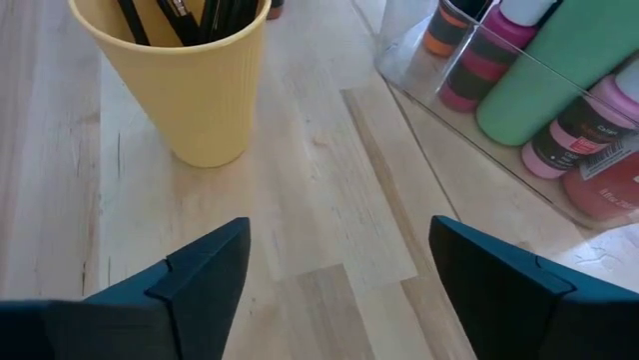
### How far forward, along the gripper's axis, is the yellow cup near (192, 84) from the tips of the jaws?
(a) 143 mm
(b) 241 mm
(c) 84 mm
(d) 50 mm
(d)

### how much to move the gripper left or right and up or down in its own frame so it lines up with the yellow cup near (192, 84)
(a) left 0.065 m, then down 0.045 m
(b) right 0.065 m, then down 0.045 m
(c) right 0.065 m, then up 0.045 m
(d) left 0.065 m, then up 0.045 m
(d)

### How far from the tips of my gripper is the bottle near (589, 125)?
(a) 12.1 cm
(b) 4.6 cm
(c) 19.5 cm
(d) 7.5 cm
(c)

